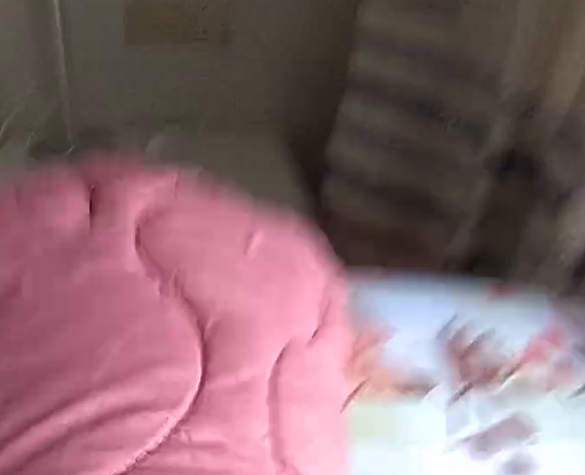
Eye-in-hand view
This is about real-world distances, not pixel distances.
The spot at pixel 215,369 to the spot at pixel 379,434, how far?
Just about 0.19 m.
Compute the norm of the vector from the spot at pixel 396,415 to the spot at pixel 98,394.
Around 0.24 m.
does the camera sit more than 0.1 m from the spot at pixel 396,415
yes
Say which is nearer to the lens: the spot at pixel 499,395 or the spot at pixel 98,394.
The spot at pixel 98,394 sits closer.
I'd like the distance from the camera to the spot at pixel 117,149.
0.99 m or so.
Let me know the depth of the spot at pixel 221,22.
It's 0.95 m away.
